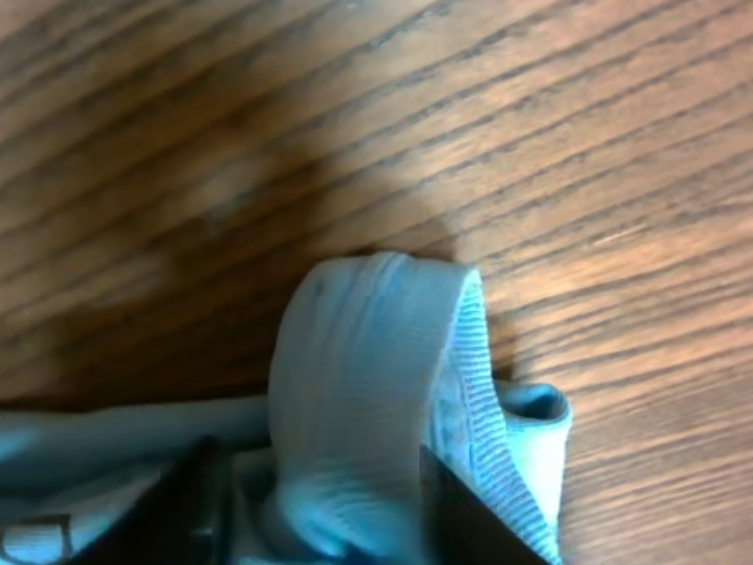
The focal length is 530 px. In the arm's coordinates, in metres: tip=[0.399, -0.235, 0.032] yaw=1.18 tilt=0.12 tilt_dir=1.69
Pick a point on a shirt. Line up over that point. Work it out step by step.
Shirt: pixel (365, 358)
Spot straight below the gripper: (313, 464)
Gap right in the image ≈ 0.009 m
Gap up in the image ≈ 0.019 m
Image right, in the arm's axes = (cos(yaw), sin(yaw)) = (cos(1.18), sin(1.18)) = (0.381, 0.925)
Image up, in the arm's axes = (-sin(yaw), cos(yaw)) = (-0.925, 0.381)
Move = gap right × image right + gap up × image up = 0.009 × (0.381, 0.925) + 0.019 × (-0.925, 0.381) = (-0.014, 0.016) m
Goal = tip + move = (0.399, -0.235) + (-0.014, 0.016) = (0.385, -0.219) m
Length of the move = √((-0.014)² + 0.016²) = 0.021 m
Lined up already (within 0.02 m)? 0.021 ≥ 0.02, so no
